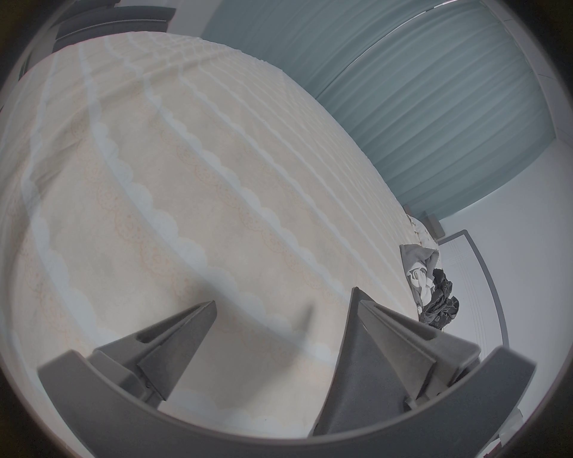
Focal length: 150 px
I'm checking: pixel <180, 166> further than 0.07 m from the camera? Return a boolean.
True
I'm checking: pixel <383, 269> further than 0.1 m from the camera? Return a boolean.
True
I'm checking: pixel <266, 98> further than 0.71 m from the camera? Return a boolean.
False
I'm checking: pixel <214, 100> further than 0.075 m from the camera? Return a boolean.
True
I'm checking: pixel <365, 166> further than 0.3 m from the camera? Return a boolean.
True
